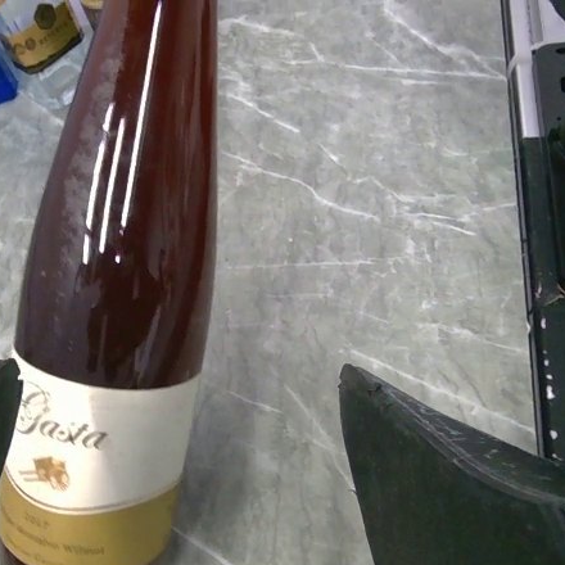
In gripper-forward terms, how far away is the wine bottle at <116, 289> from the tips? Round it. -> Something like 4 cm.
